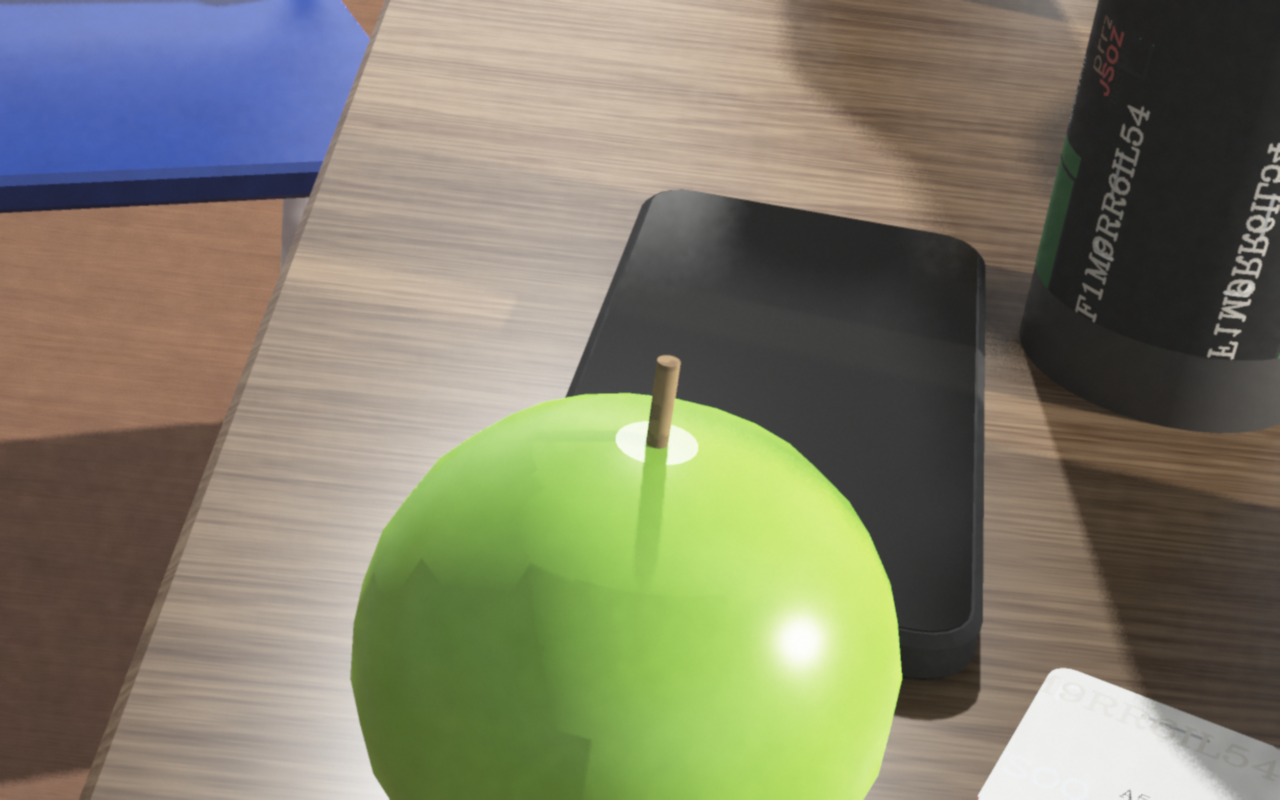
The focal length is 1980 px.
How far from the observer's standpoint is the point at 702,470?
212 mm

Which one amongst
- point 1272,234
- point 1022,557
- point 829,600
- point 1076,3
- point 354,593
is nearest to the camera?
point 829,600

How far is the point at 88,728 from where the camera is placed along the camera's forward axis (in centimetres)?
161.3

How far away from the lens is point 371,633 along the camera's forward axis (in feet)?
0.706

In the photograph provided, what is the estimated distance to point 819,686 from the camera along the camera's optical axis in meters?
0.206

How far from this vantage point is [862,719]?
21.2 cm

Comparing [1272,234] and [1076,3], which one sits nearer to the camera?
[1272,234]

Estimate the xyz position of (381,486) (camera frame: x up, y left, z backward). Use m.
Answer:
(-0.013, 0.040, -0.308)

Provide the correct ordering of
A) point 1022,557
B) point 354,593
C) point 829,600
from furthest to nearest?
point 1022,557 > point 354,593 > point 829,600

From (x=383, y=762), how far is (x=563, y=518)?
3.5 cm

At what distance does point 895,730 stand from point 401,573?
8.8 centimetres

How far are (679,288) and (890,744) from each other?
0.390ft

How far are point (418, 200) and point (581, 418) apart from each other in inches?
7.51

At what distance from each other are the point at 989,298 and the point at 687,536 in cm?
20.3

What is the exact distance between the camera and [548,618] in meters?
0.200

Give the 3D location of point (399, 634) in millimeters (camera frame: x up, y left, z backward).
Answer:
(-25, 25, -210)

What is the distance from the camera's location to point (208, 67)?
165.7 centimetres

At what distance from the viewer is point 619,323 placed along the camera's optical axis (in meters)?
0.347

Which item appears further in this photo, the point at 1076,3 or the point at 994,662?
the point at 1076,3

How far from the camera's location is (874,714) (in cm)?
21.4

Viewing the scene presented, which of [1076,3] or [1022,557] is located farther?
[1076,3]

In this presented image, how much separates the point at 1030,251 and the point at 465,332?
0.427 feet

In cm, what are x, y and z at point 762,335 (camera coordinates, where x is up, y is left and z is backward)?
(1.1, -2.2, -35.0)
